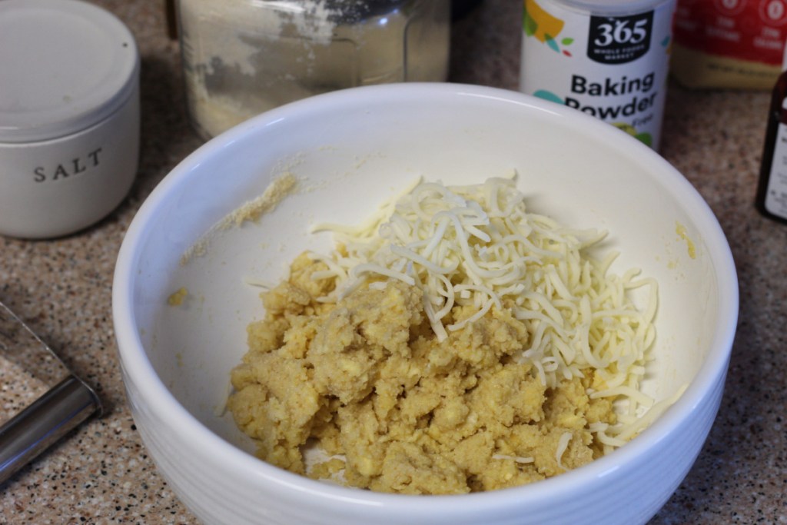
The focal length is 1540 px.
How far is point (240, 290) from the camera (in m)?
0.65
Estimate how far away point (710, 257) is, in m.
0.58
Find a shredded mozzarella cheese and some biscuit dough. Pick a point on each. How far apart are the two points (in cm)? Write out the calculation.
Shredded mozzarella cheese: at (511, 277), depth ≈ 60.8 cm
Biscuit dough: at (404, 393), depth ≈ 58.4 cm
Gap across the image ≈ 6.1 cm
Depth gap = 60.8 - 58.4 = 2.4 cm
Straight-line distance = √(gap across the image² + depth gap²) = √(6.1² + 2.4²) = 6.6 cm
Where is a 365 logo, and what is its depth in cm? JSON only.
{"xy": [619, 38], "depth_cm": 67.3}
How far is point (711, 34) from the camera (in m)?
0.76
